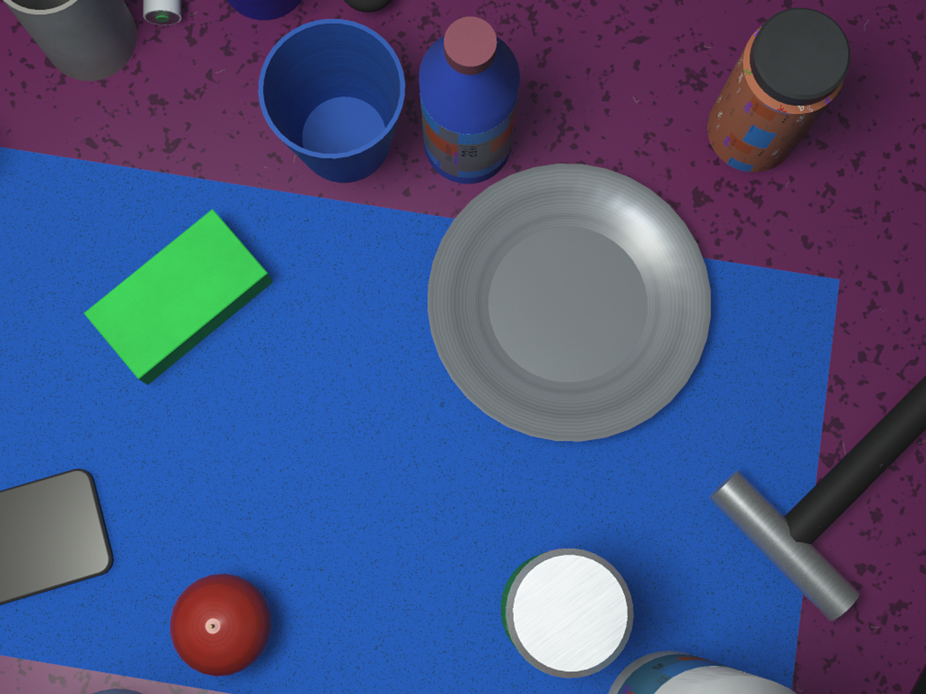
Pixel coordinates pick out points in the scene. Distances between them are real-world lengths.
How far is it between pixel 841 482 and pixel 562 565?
214mm

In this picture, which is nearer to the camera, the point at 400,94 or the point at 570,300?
the point at 400,94

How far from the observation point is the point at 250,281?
2.929 ft

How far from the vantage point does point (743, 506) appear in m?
0.872

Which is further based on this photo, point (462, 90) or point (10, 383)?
point (10, 383)

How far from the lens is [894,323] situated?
0.920 metres

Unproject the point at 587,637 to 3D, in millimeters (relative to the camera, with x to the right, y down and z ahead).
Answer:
(72, 167, 776)

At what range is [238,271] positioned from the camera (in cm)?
89.4

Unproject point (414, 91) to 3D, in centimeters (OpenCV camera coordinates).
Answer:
(-3.4, -17.9, 94.7)

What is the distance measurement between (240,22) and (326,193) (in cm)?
14.1

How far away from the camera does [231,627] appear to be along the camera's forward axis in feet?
2.714

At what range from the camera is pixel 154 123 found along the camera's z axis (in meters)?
0.942

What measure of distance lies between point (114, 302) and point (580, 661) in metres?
0.383

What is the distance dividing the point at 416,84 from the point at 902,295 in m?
0.367

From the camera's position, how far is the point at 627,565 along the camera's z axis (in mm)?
891

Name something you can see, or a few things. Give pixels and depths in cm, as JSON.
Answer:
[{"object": "cup", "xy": [334, 97], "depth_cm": 94.0}, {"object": "hammer", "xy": [822, 506], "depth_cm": 87.3}]

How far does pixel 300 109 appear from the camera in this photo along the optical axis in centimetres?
92.2

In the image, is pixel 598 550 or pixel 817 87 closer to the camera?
pixel 817 87
